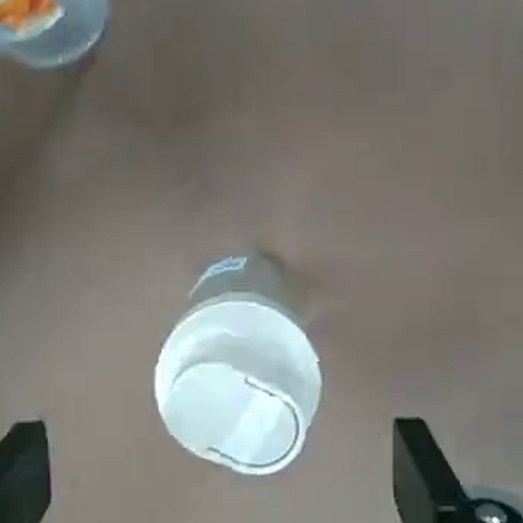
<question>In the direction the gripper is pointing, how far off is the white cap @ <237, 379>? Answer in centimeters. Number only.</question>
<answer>2.2</answer>
